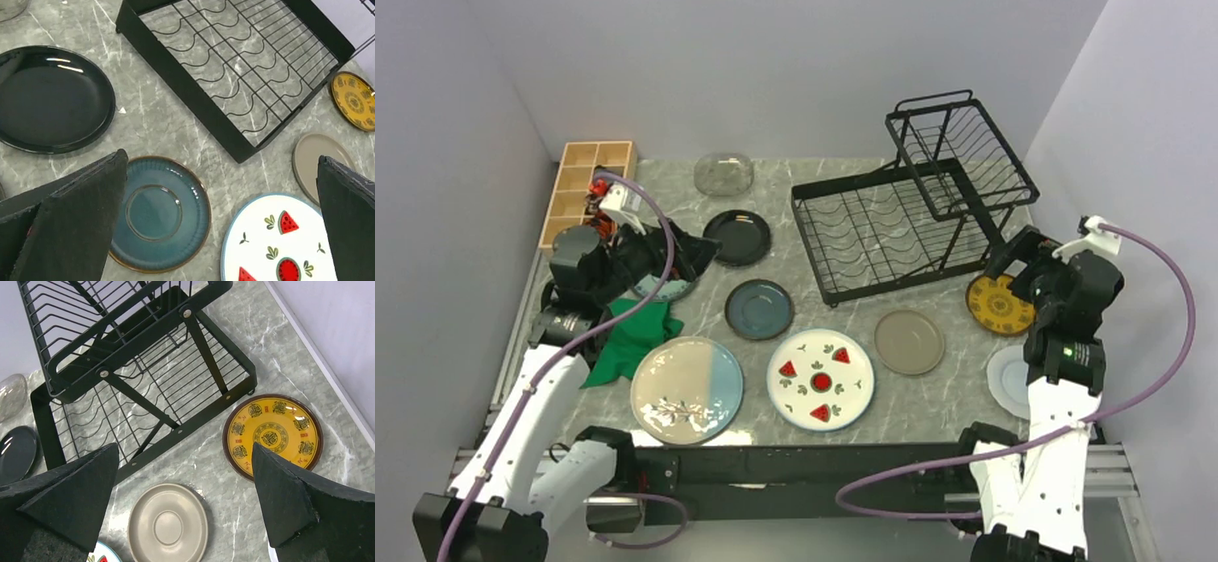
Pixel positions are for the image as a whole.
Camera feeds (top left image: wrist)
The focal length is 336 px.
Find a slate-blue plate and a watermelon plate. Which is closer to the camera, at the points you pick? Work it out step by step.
Slate-blue plate: pixel (157, 211), depth ≈ 40.8 cm
Watermelon plate: pixel (282, 263), depth ≈ 45.2 cm
Comparison: 40.8 < 45.2
Closer to the camera: slate-blue plate
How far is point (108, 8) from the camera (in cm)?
52.8
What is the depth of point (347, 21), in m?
0.842
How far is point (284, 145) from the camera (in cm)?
57.0
